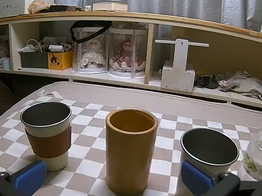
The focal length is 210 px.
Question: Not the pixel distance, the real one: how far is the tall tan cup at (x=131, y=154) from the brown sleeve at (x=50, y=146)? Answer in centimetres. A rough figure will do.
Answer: That's roughly 13 cm.

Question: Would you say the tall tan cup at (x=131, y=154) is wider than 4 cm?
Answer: Yes.

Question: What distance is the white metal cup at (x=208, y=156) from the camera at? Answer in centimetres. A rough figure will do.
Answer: About 30 cm.

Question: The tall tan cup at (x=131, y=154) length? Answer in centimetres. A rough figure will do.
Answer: It comes to about 14 cm.

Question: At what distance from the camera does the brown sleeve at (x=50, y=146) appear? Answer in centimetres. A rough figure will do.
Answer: 32 cm from the camera.

